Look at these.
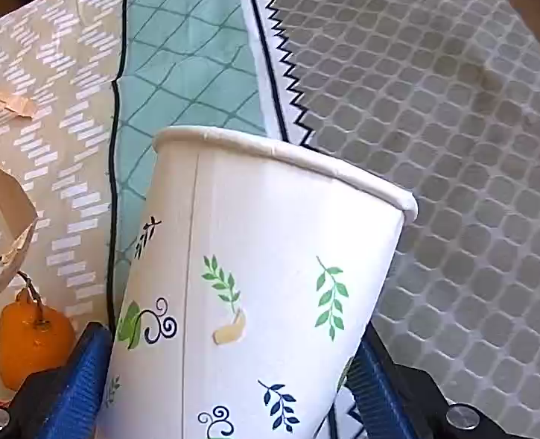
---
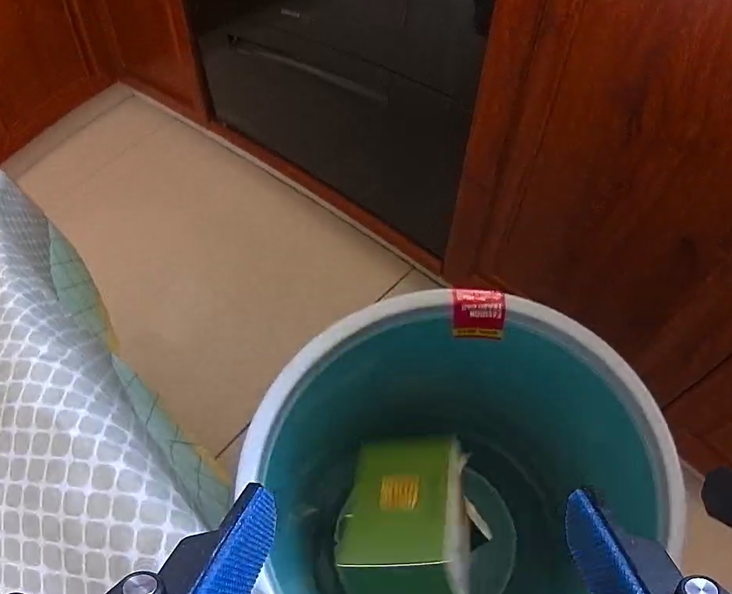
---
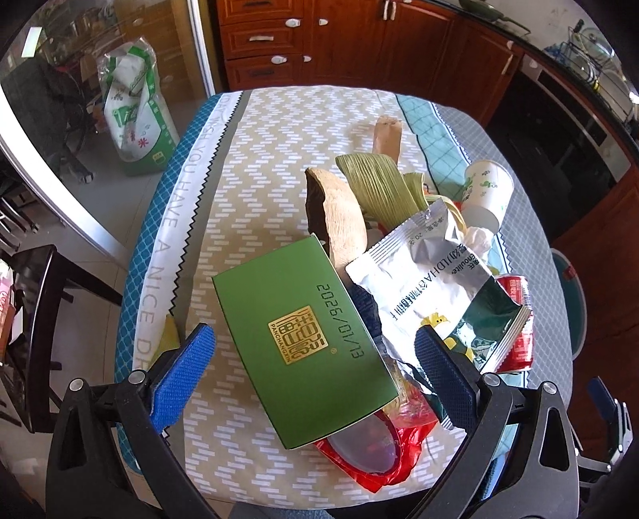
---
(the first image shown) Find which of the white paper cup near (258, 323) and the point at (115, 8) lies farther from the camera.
Farther: the point at (115, 8)
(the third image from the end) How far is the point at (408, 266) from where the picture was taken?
0.157 metres or so.
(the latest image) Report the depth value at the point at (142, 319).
Depth: 0.203 metres.
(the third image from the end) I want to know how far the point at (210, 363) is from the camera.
I'd estimate 0.085 metres.
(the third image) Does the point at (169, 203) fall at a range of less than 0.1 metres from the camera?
Nope
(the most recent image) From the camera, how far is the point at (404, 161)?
0.304 metres or so.
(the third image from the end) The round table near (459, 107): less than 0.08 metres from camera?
Nope
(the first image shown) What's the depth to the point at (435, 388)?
About 0.087 metres.
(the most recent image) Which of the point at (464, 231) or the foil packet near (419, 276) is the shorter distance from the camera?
It looks like the foil packet near (419, 276) is nearer.
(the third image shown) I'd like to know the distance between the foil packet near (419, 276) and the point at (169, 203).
About 0.285 metres apart.
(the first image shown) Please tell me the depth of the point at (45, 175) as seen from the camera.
It's 0.223 metres away.
